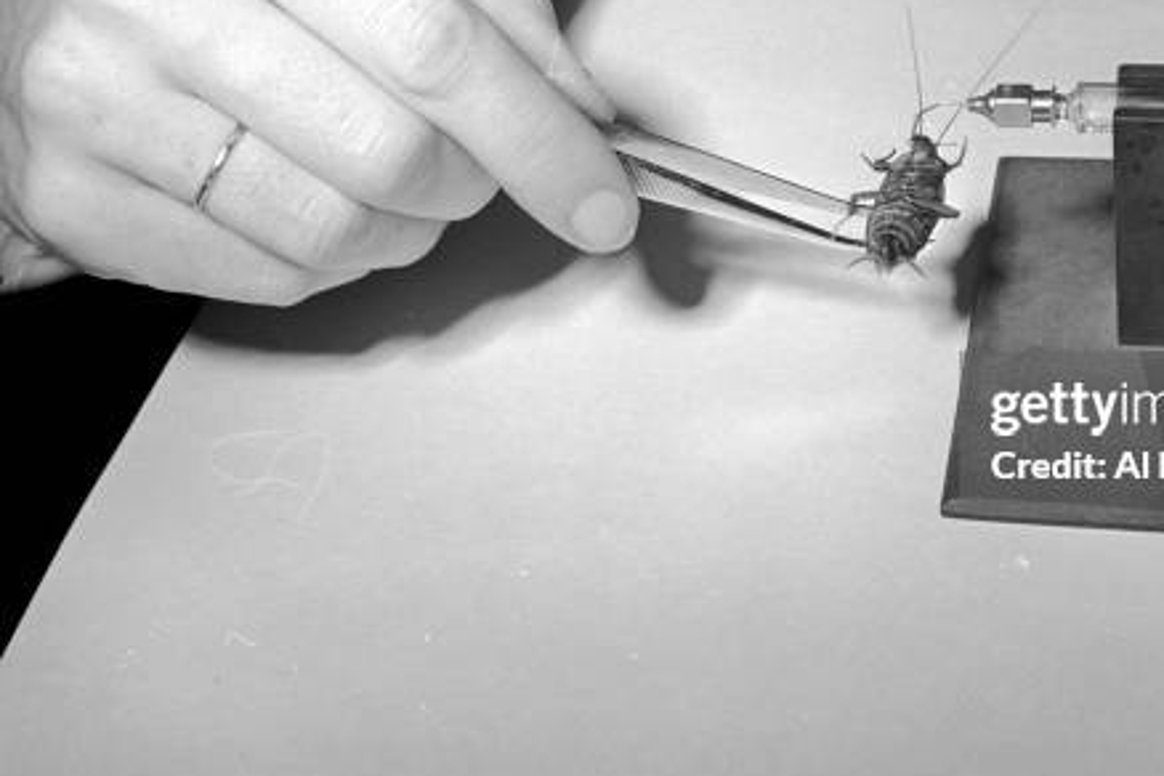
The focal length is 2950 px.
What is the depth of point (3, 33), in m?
0.563
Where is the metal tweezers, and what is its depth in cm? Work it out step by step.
Location: (726, 187)
Endpoints: (609, 144), (862, 240)
Apparent size = sqrt((862 - 609)^2 + (240 - 144)^2) = 271 px
Physical size ≈ 5.3 cm
Distance from the camera = focal length * physical size / apparent size = 2950 * 5.3 / 271 = 57.7 cm
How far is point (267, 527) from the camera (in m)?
0.554
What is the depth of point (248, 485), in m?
0.563
